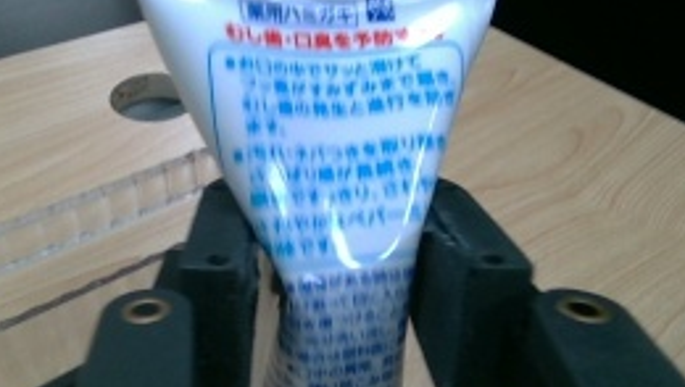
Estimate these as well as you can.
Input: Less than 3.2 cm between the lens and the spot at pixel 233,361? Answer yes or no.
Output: no
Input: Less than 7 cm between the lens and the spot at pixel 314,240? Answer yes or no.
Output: no
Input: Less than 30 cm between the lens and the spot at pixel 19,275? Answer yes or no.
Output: yes
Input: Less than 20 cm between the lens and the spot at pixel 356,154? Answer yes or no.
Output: yes
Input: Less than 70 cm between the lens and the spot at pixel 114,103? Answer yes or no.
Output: yes
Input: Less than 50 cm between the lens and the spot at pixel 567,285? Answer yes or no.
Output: yes
